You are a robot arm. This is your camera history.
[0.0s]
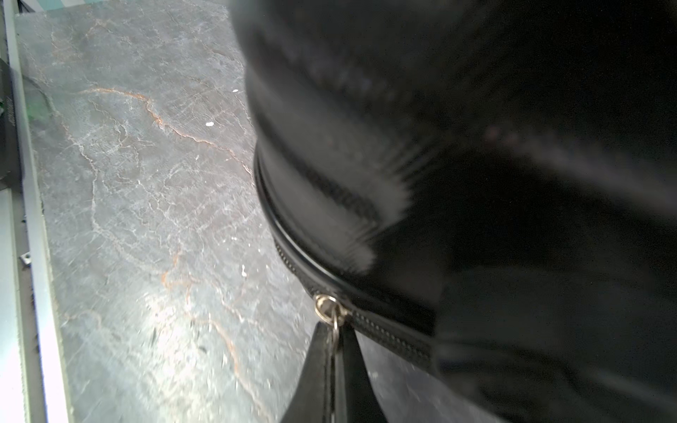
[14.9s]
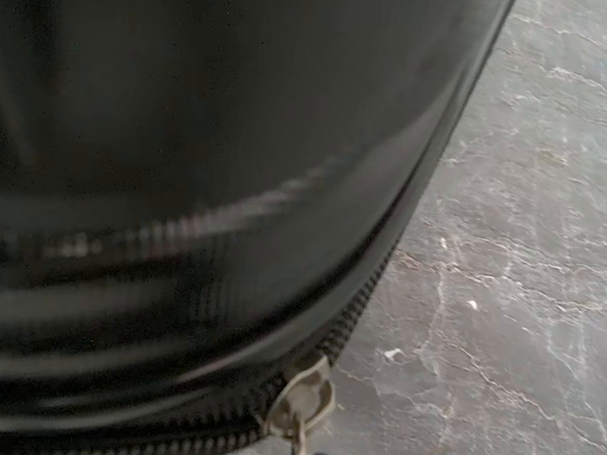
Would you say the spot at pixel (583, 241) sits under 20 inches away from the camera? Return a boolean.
True
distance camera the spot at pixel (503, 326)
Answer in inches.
9.1 inches from the camera.
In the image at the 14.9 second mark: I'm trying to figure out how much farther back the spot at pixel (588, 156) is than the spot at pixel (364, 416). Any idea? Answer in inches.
3.9 inches, approximately.
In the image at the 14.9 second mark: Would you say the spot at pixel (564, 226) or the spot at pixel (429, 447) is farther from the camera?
The spot at pixel (564, 226) is farther.
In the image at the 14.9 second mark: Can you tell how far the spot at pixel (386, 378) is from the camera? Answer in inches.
8.2 inches, roughly.
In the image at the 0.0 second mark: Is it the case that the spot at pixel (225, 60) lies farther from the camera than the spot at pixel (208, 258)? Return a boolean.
True
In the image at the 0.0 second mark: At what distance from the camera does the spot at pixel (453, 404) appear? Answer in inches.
Looks like 6.2 inches.
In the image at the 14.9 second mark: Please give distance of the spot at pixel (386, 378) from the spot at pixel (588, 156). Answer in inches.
Roughly 7.4 inches in a straight line.
